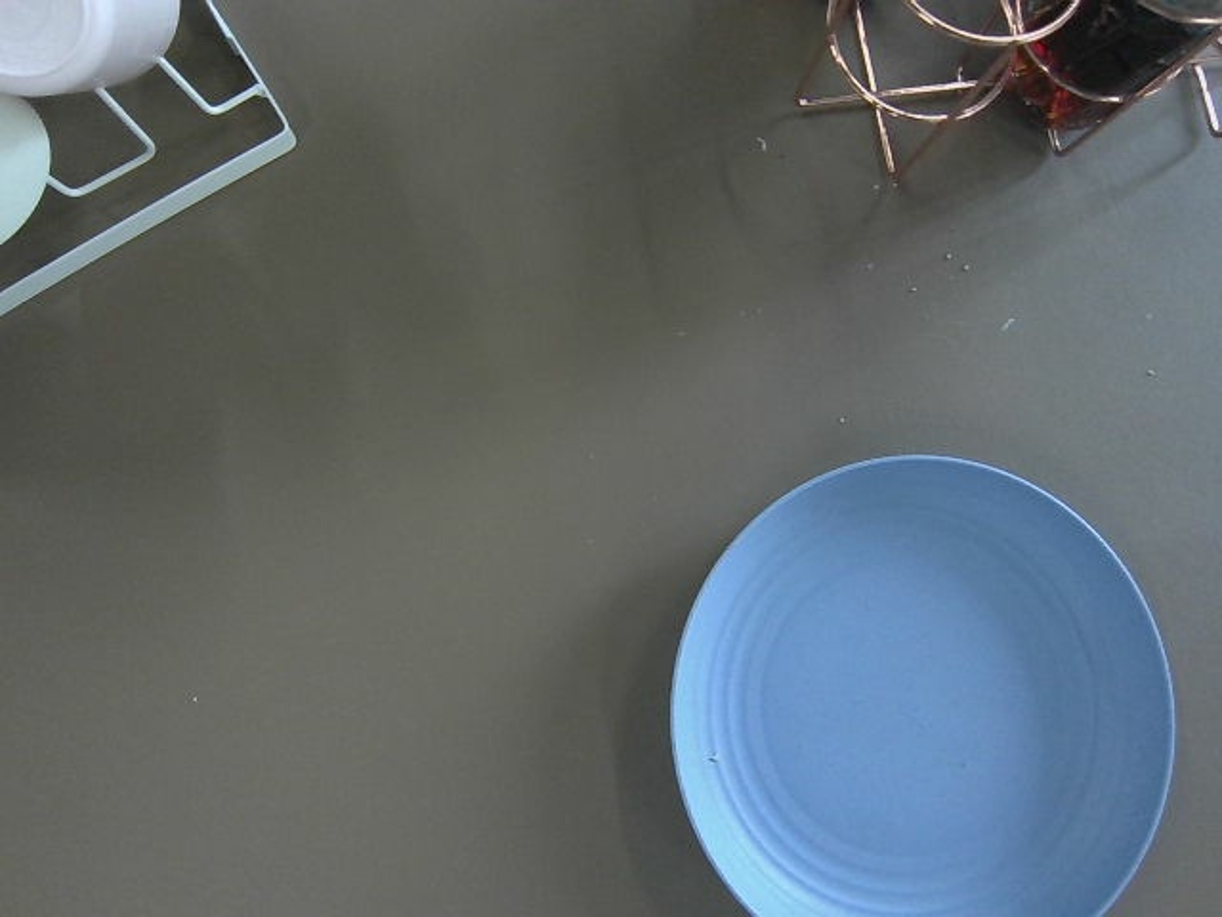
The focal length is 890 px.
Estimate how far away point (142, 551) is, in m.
0.391
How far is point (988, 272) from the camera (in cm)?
44.1
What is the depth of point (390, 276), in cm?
41.6
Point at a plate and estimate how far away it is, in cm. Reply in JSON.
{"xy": [923, 715], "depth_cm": 41.0}
